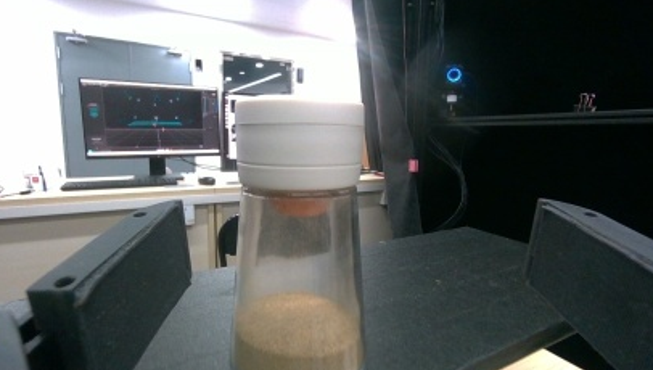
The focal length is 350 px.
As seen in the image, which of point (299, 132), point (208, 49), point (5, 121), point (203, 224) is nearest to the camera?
point (299, 132)

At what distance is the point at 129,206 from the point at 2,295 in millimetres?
484

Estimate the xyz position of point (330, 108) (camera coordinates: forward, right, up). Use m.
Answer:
(0.156, 0.002, 0.034)

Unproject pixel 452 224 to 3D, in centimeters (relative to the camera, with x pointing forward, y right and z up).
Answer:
(164.3, 59.0, -18.5)

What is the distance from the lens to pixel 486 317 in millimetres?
235

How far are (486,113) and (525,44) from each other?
0.28 m

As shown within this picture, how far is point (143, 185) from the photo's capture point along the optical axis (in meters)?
1.47

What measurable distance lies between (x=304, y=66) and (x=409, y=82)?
2485 millimetres

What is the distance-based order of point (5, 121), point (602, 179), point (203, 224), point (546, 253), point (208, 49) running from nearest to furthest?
1. point (546, 253)
2. point (602, 179)
3. point (203, 224)
4. point (5, 121)
5. point (208, 49)

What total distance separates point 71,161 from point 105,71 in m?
0.81

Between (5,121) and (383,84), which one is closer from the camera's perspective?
(383,84)

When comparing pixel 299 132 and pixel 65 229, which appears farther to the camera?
pixel 65 229

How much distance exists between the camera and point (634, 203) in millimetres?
1040

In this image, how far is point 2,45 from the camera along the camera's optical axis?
8.651 feet

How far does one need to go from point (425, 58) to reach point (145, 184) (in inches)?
52.46

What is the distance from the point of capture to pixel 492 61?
1.38 meters

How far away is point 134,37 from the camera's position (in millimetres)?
3064

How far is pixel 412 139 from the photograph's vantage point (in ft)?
5.18

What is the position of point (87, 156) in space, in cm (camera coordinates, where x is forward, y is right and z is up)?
(153.4, -106.2, 12.5)

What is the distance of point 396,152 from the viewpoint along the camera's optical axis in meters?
1.62

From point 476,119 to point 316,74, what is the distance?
2748 mm

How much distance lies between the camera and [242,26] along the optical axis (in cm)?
351.0

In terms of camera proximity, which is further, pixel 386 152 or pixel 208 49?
pixel 208 49
